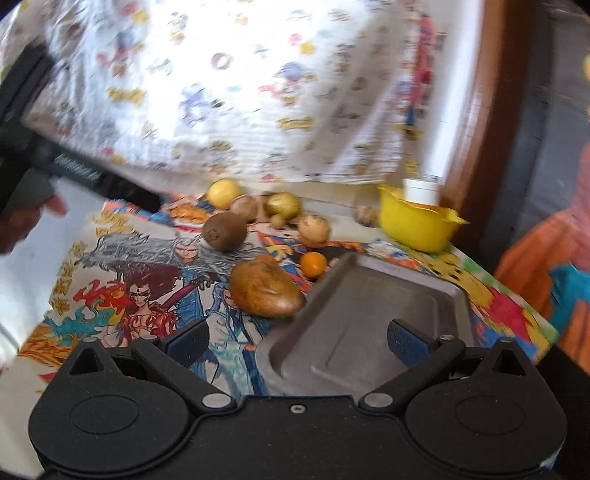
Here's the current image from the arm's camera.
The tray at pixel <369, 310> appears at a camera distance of 30.9 cm.
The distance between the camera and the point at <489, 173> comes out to 61.6 cm.
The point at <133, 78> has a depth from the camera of 31.7 cm.
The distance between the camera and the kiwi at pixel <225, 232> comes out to 32.8 cm.
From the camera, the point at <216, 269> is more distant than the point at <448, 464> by 27.4 cm.
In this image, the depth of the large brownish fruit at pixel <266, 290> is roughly 23.2 cm.
